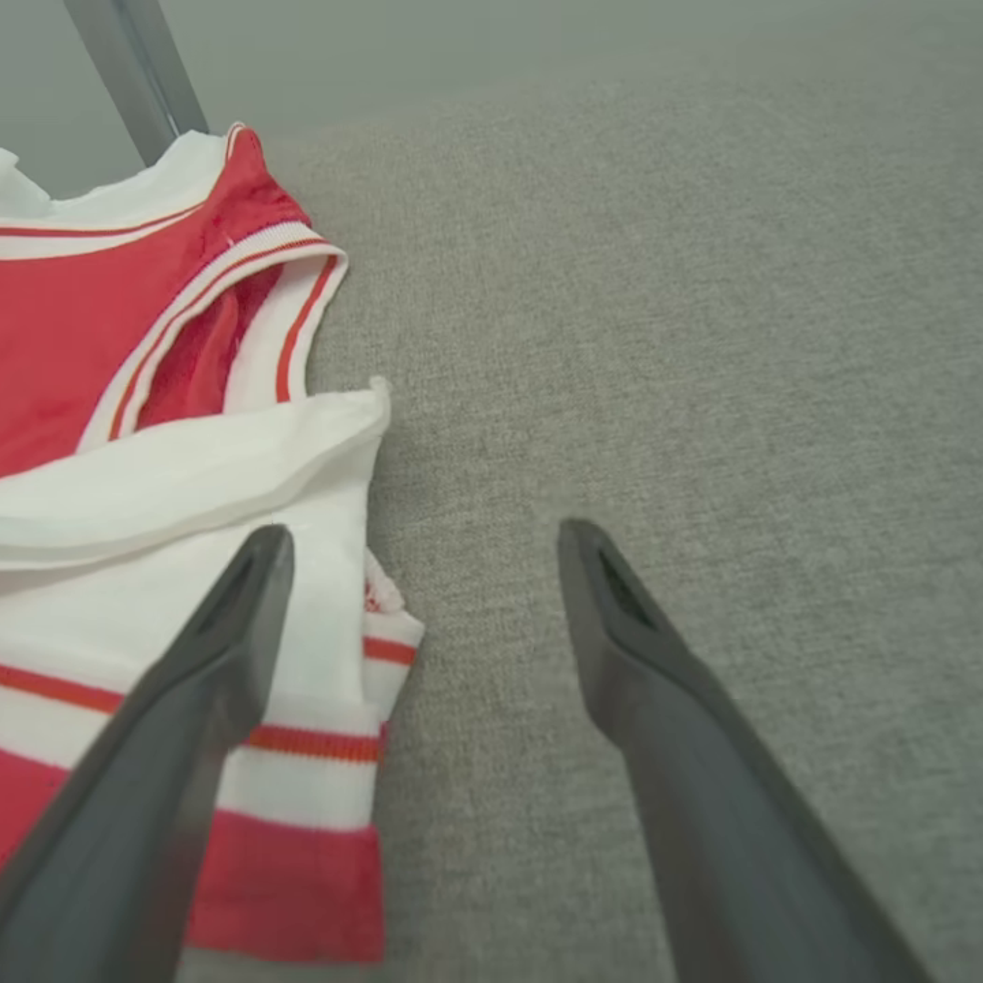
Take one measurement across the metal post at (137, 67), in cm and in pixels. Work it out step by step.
Physical size ~ 7.3 cm
Endpoints: (104, 84), (176, 48)
Size in the image = sqrt((176 - 104)**2 + (84 - 48)**2) = 80 px
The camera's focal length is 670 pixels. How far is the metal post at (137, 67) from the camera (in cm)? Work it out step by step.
Depth = focal length * physical size / size in the image = 670 * 7.3 / 80 = 61.1 cm
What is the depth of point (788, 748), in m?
0.11
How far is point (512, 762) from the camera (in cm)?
11.4
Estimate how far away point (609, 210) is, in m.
0.21
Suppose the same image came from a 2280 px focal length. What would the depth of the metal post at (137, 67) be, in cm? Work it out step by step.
Depth = focal length * physical size / size in the image = 2280 * 7.3 / 80 = 208.1 cm
